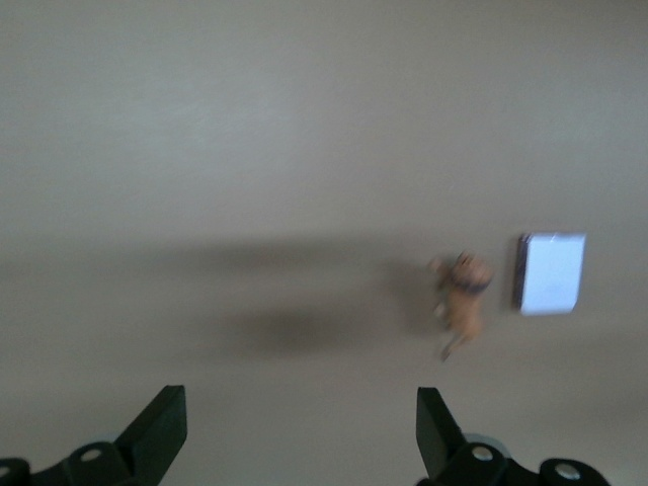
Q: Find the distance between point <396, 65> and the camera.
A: Depth: 372 millimetres.
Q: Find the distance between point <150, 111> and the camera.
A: Depth: 336 millimetres.
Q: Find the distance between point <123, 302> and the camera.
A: Depth: 357 millimetres.
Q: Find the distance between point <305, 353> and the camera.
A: Depth: 401 millimetres.
